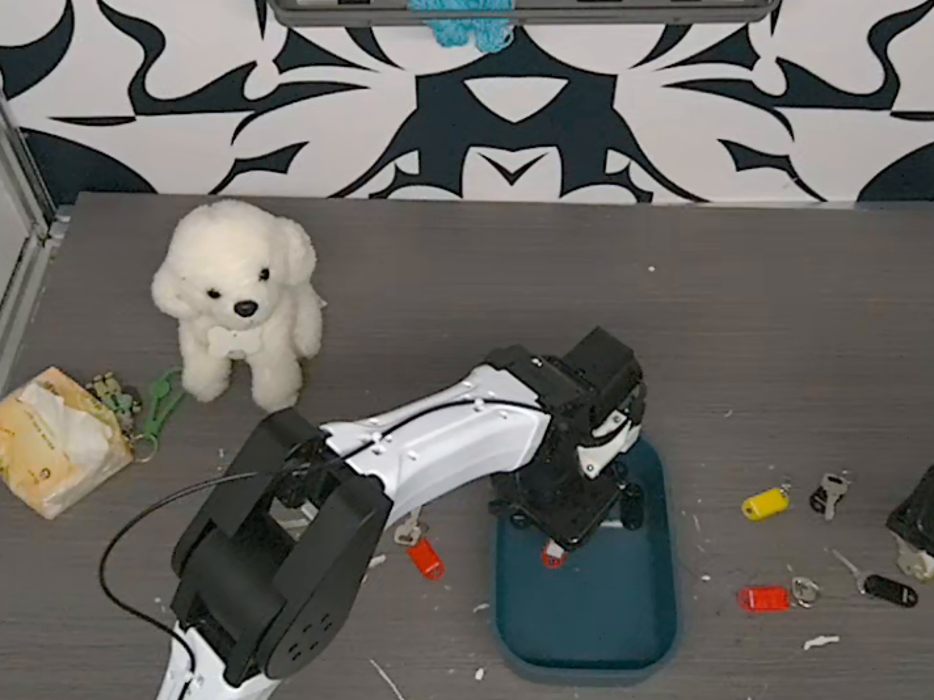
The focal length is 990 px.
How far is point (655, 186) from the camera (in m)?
1.256
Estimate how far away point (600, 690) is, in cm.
86.2
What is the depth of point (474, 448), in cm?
63.6
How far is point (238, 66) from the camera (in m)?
1.112
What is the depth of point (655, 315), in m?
1.155
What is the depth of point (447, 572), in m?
0.928
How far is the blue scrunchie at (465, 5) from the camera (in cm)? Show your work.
True size: about 9.6 cm
Endpoints: (413, 5), (517, 5)
Size in the image = 517 - 413 = 104 px
Depth = focal length * true size / size in the image = 990 * 9.6 / 104 = 91.4 cm
